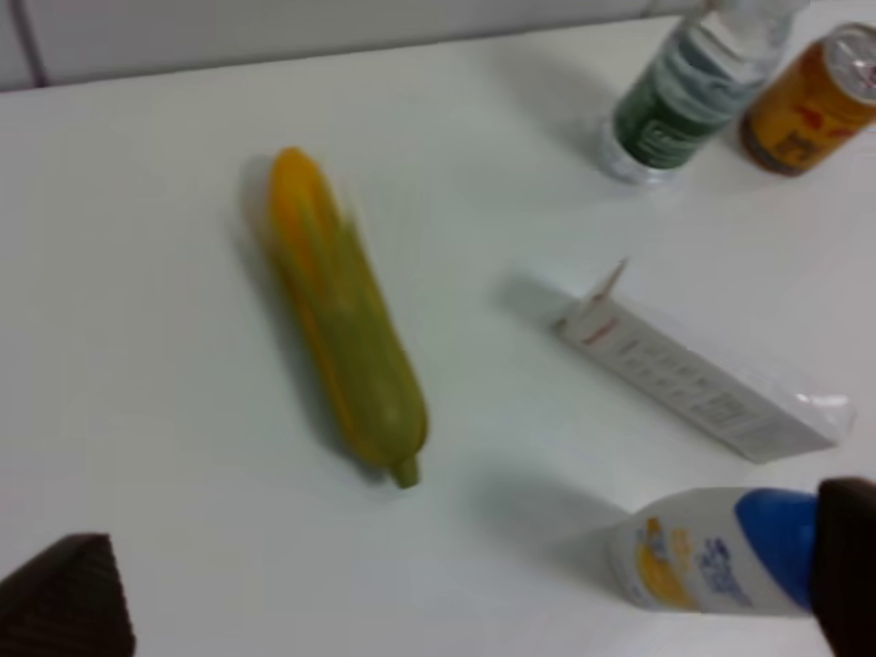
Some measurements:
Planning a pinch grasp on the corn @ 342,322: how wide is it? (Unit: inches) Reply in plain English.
Looks like 1.8 inches.
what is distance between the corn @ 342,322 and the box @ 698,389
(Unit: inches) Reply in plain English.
Around 7.6 inches.
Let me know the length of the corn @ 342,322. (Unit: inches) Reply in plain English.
Around 7.1 inches long.
